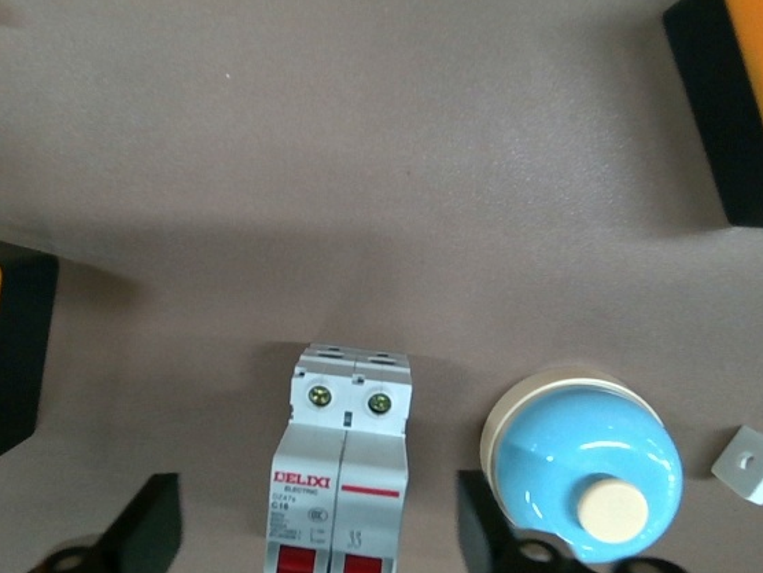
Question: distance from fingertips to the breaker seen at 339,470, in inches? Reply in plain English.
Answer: Measured at the fingertips, my distance to the breaker seen at 339,470 is 1.1 in.

